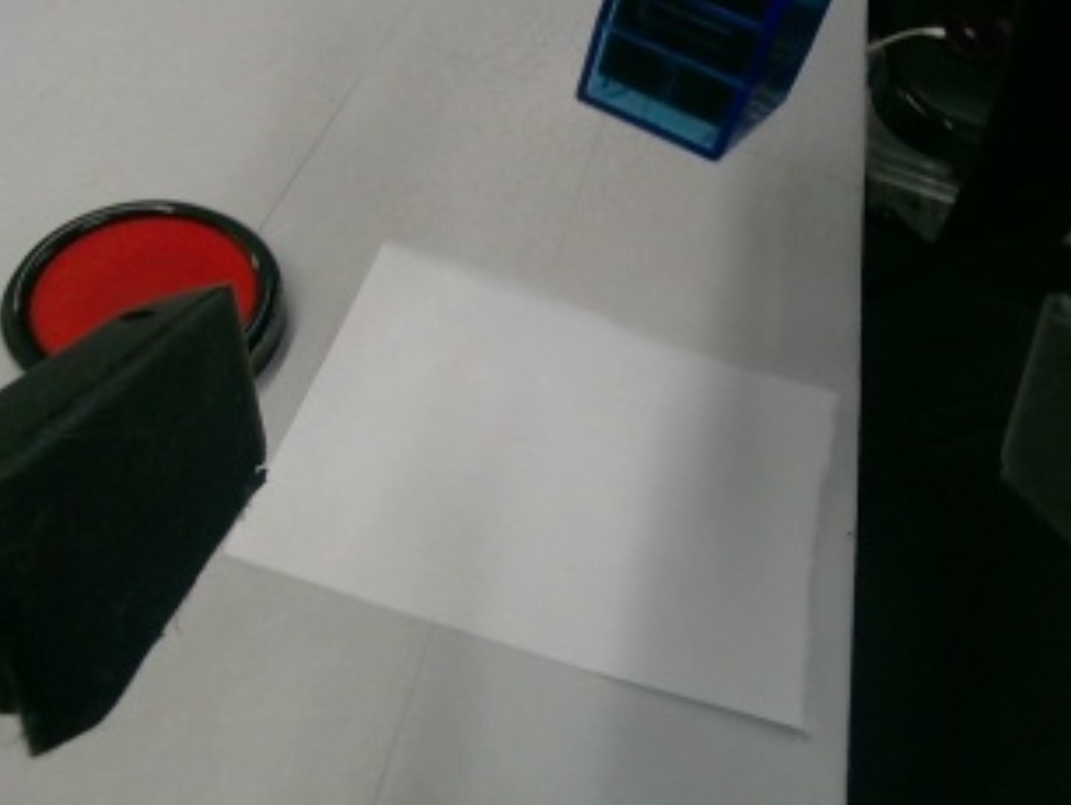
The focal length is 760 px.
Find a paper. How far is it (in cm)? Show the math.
Pixel: (547, 481)
Opposite edges: (310, 399), (811, 566)
Size in the image = sqrt((811 - 310)^2 + (566 - 399)^2) = 528 px
True size: about 14.8 cm
Depth = focal length * true size / size in the image = 760 * 14.8 / 528 = 21.3 cm
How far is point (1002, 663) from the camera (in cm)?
21.5
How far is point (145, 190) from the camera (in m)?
0.238
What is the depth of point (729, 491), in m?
0.222
